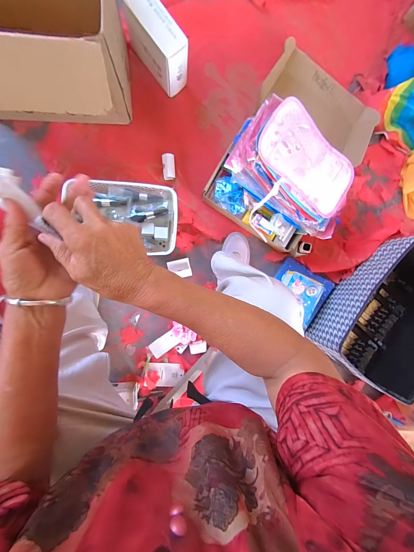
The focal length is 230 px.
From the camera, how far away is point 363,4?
0.79m

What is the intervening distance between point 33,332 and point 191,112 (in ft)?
2.53

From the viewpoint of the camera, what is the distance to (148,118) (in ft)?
2.34

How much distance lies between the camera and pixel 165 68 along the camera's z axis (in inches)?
24.58

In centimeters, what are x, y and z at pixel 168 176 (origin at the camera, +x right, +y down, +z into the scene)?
(-11.9, -30.8, 71.4)

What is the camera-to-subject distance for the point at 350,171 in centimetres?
63.6

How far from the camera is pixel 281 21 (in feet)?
2.59

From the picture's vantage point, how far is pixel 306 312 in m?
0.73

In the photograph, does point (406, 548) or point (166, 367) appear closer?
point (406, 548)

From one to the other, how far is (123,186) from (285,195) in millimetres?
440

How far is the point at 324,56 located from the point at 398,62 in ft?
0.79

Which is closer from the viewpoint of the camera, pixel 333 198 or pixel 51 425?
pixel 51 425

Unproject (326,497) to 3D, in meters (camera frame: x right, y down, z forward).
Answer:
(0.074, 0.138, 0.143)

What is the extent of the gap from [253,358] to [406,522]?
0.15 m

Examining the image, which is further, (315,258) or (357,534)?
(315,258)

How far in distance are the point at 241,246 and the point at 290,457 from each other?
1.946 feet

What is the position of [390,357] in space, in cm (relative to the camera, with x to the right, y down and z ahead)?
(63.6, 28.2, 79.7)

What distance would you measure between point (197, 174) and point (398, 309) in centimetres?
84.4

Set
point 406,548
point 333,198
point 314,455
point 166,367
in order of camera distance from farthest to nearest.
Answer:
point 166,367, point 333,198, point 314,455, point 406,548

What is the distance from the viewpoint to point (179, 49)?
23.44 inches

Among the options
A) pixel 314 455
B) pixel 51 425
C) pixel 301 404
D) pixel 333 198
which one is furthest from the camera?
pixel 333 198

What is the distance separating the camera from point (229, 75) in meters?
0.75

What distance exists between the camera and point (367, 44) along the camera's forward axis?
2.637 ft
